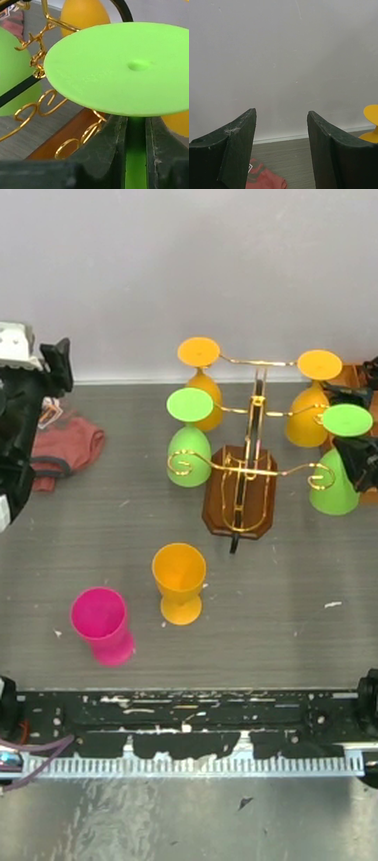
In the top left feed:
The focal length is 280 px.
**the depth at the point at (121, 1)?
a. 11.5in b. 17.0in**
a. 11.5in

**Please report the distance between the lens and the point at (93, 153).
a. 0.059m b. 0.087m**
b. 0.087m

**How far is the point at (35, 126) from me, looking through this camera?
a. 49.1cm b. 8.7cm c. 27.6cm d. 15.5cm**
a. 49.1cm

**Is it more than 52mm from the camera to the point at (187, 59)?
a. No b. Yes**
b. Yes

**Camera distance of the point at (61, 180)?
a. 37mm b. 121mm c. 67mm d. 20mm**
a. 37mm

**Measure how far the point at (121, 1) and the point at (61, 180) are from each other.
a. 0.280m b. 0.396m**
a. 0.280m

